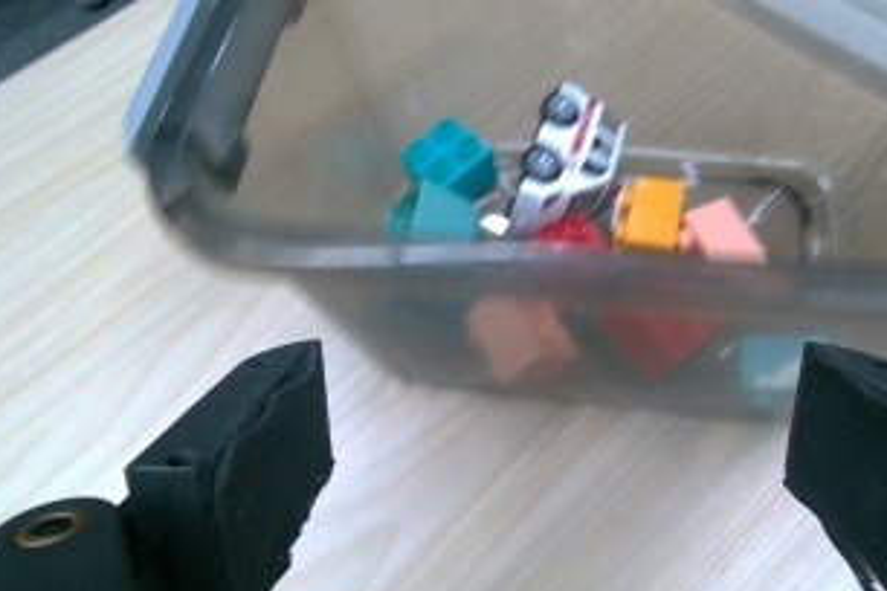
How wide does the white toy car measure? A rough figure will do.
0.04 metres
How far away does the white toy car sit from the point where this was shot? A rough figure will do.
0.25 metres
